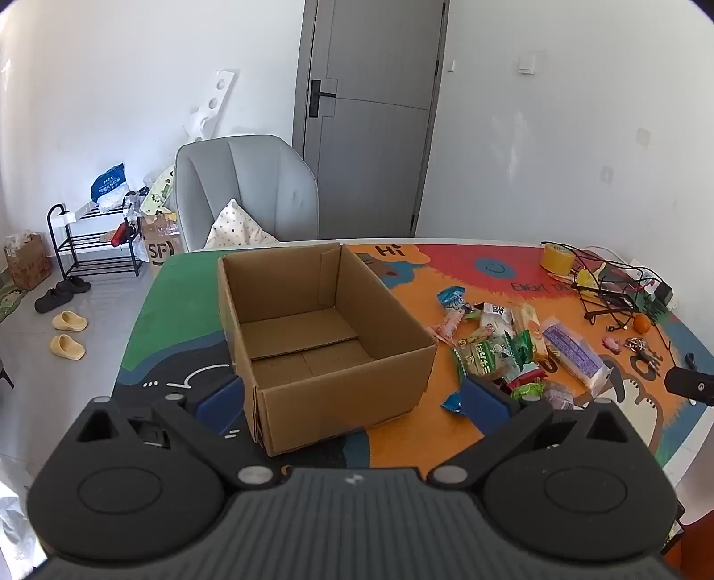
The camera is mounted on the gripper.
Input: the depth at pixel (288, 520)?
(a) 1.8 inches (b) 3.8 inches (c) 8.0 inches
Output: (a) 1.8 inches
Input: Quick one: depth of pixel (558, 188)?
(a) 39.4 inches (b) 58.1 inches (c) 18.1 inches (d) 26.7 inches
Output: (a) 39.4 inches
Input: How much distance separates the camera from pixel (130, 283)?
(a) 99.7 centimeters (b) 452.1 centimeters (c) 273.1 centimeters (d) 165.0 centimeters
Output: (d) 165.0 centimeters
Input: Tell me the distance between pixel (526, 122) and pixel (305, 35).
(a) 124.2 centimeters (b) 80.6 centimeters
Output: (a) 124.2 centimeters
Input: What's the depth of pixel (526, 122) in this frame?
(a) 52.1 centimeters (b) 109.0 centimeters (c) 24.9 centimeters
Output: (b) 109.0 centimeters
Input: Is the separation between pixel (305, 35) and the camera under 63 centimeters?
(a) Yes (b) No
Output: (b) No
